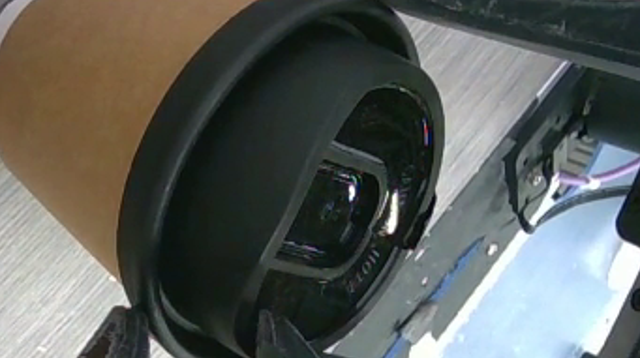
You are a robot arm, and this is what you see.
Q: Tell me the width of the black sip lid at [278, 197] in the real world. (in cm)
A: 8.2
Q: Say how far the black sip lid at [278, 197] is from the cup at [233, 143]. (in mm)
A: 13
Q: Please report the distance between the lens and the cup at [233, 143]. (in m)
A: 0.132
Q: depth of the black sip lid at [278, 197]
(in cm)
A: 12.8
